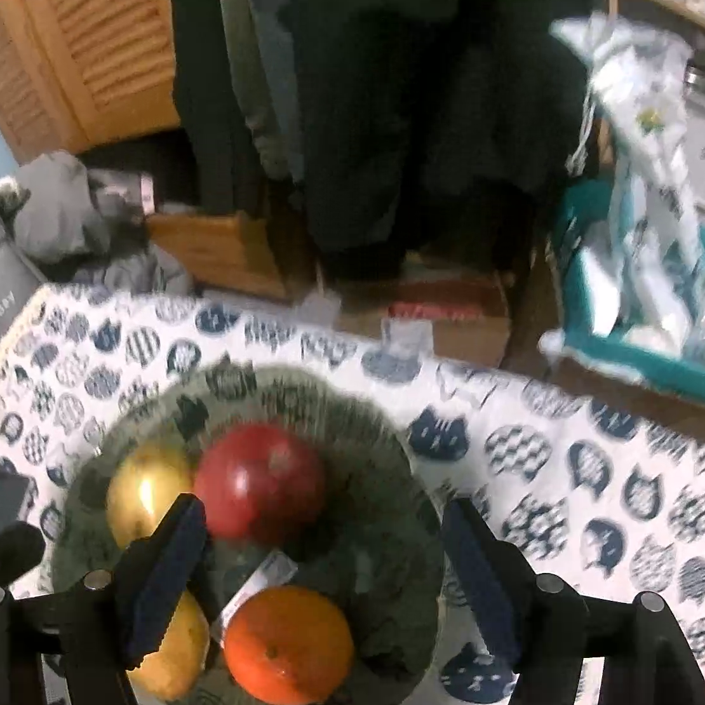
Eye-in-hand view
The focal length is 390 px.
Prompt: If this photo were rotated 180 degrees, would the teal bin at pixel (587, 202) end up left of centre?
A) yes B) no
Response: A

Prompt: If someone accidentally deleted half the image and the part of the teal bin at pixel (587, 202) vanished, which half went, right or left?
A) left B) right
Response: B

